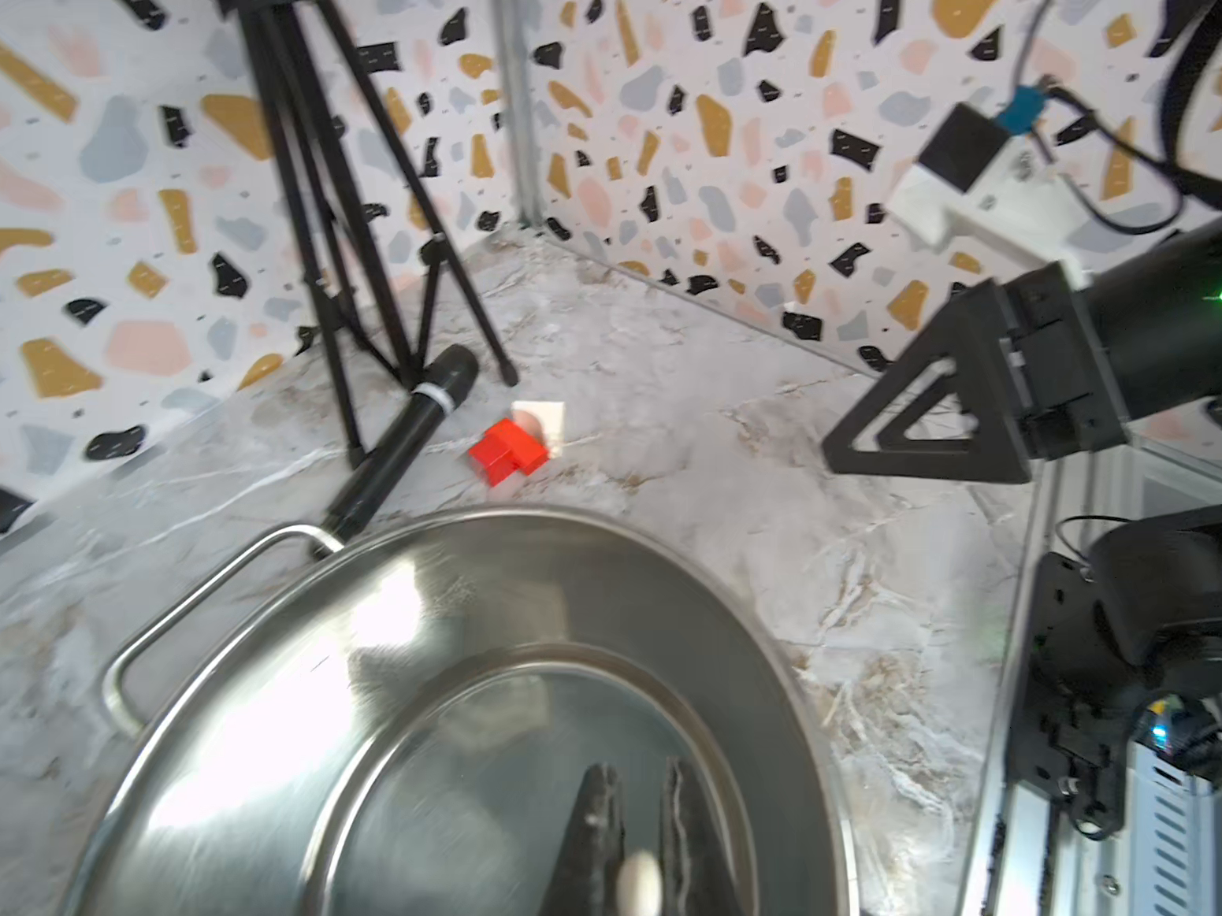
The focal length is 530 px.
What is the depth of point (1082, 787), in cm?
34.9
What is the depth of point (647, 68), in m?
0.596
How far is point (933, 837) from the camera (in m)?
0.342
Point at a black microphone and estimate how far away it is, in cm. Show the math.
Location: (445, 385)
Opposite edges: (337, 536), (469, 350)
Apparent size = √((469 - 337)² + (536 - 350)²) = 228 px
Physical size ≈ 20.3 cm
Distance = focal length · physical size / apparent size = 530 · 20.3 / 228 = 47.2 cm
